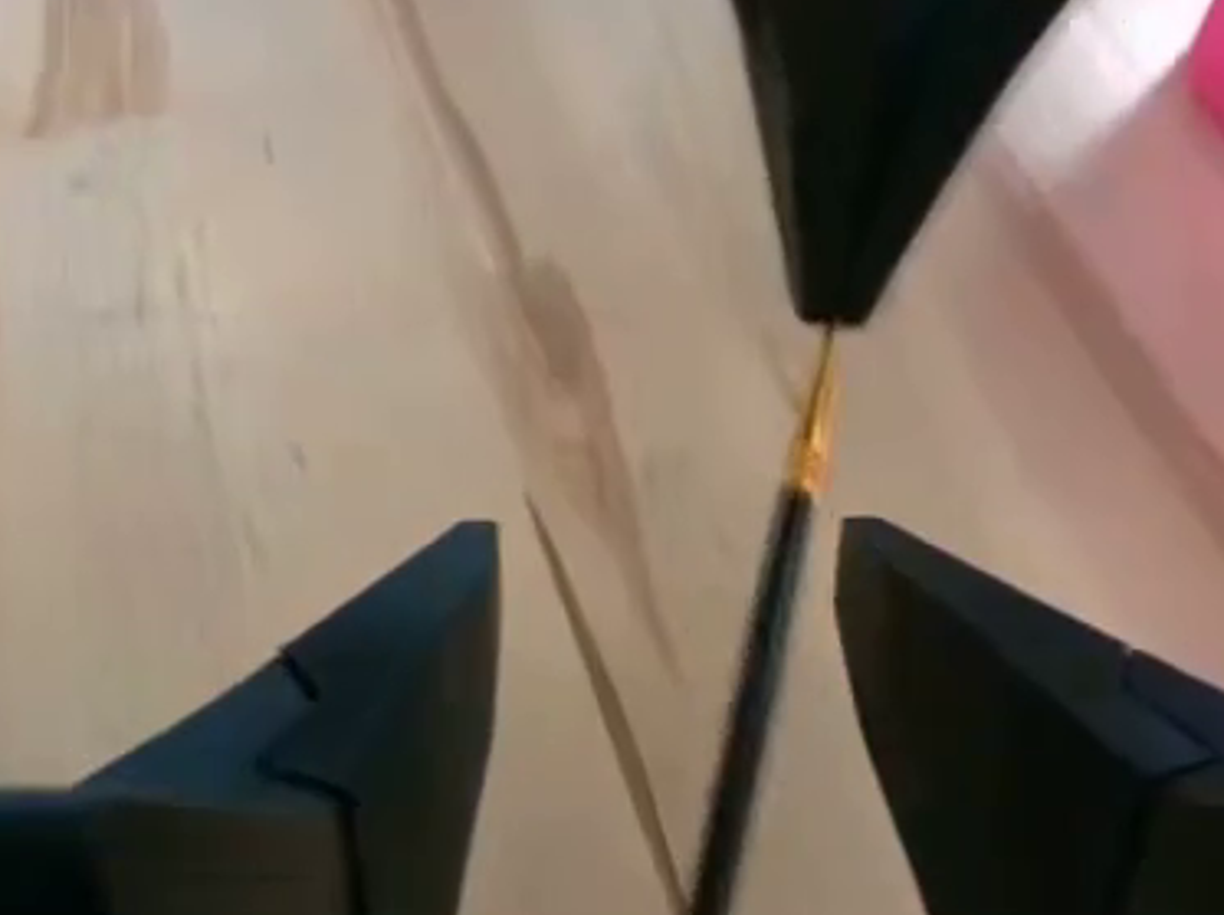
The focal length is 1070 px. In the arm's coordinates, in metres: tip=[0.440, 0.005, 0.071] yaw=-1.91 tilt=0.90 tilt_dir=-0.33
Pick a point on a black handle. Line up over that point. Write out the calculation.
Black handle: pixel (743, 710)
Spot straight below the gripper: (660, 746)
Gap right in the image: about 0.014 m
Gap up in the image: about 0.007 m
Image right, in the arm's axes = (cos(yaw), sin(yaw)) = (cos(-1.91), sin(-1.91)) = (-0.333, -0.943)
Image up, in the arm's axes = (-sin(yaw), cos(yaw)) = (0.943, -0.333)
Move = gap right * image right + gap up * image up = 0.014 * (-0.333, -0.943) + 0.007 * (0.943, -0.333) = (0.002, -0.016) m
Target = tip + move = (0.440, 0.005) + (0.002, -0.016) = (0.442, -0.011) m
Length of the move = sqrt(0.002^2 + (-0.016)^2) = 0.016 m
Already lined up (within 0.02 m)? 0.016 < 0.02, so yes
